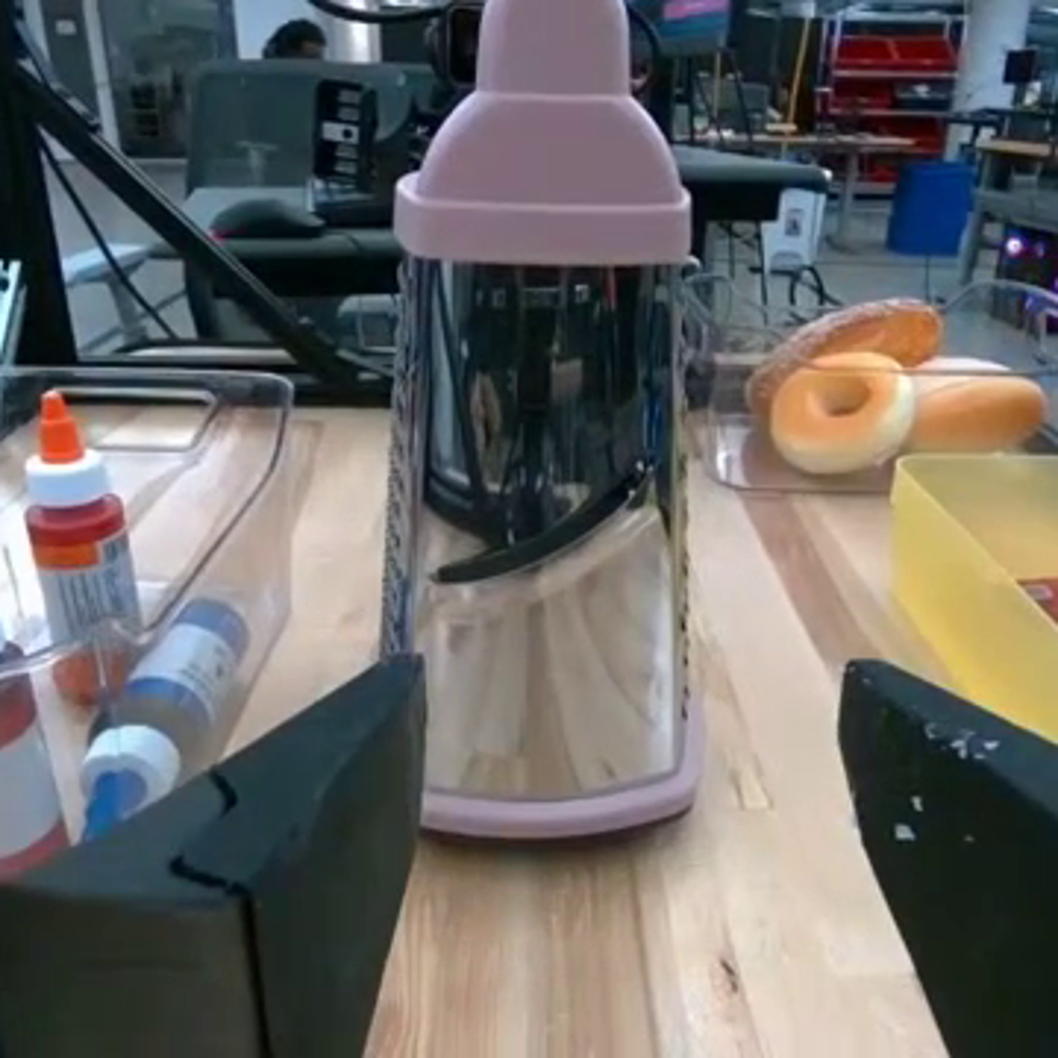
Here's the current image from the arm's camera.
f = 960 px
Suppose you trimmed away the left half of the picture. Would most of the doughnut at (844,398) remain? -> Yes
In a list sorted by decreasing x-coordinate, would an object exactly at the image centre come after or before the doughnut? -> After
